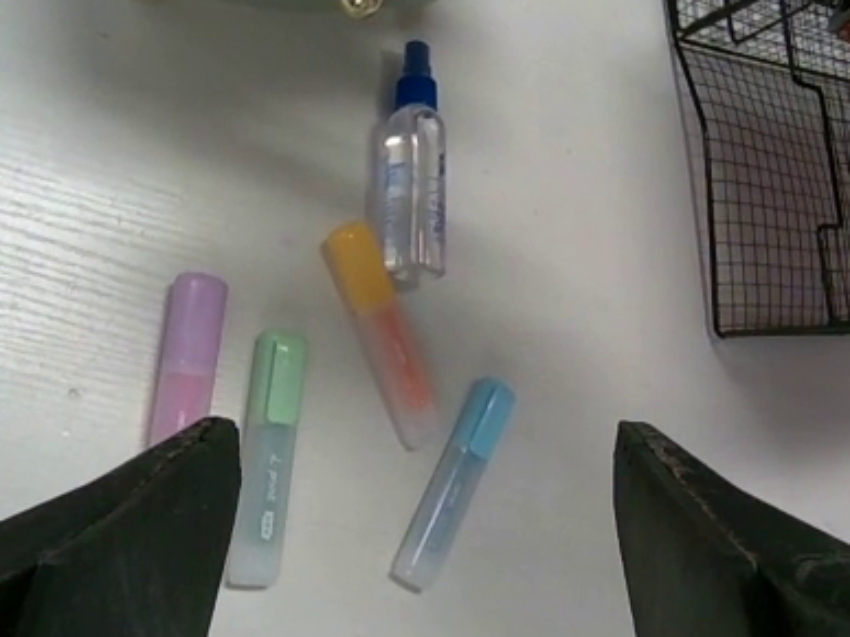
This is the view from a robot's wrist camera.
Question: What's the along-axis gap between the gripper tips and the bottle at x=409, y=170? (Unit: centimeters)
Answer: 27.3 cm.

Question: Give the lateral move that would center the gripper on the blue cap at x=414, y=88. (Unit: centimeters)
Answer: Left 1.8 cm.

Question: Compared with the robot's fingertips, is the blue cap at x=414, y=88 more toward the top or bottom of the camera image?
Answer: Top.

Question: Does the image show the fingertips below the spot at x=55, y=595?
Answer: No.

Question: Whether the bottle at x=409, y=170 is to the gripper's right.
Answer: No.

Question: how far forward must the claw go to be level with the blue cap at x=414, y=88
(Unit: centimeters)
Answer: 31.1 cm.

